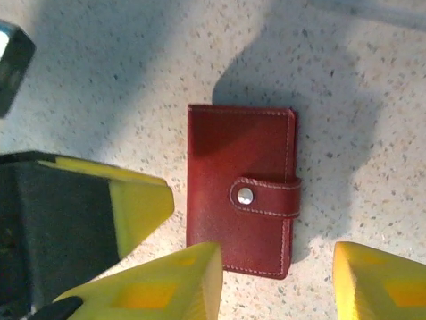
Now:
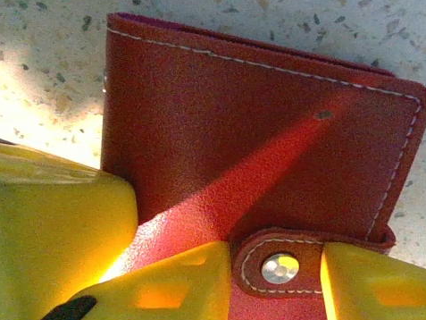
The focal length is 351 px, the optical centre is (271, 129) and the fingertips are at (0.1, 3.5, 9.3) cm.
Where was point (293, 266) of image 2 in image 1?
[250, 195]
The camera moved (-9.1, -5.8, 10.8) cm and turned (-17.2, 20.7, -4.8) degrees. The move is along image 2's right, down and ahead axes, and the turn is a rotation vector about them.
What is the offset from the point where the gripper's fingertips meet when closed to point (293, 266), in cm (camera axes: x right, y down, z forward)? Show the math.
Same point in image 1: (250, 195)
Lens distortion: small
Corrected for the turn = (250, 195) rotated by (17.2, -20.7, 4.8) degrees = (112, 81)
Parallax in y = 81 − 266 = -185 px
Pixels from centre = 81 − 129 = -48 px
Depth = (focal length × move down − pixels from centre × move ahead) ÷ parallax = (351 × (-5.8) − (-48) × 10.8) ÷ (-185) = (-2035.8 − (-518.4)) ÷ (-185) = -1517.4 ÷ (-185) = 8.2 cm
Right of the camera = (x − centre x) × depth ÷ focal length = (293 − 271) × 8.2 ÷ 351 = 0.5 cm
Down from the camera = (y − centre y) × depth ÷ focal length = (266 − 129) × 8.2 ÷ 351 = 3.2 cm
Offset = (right, down, depth) − fingertips = (0.5, 3.2, 8.2) − (0.1, 3.5, 9.3) = (0.4, -0.3, -1.1) cm
Would closing now pinch that exact spot? yes
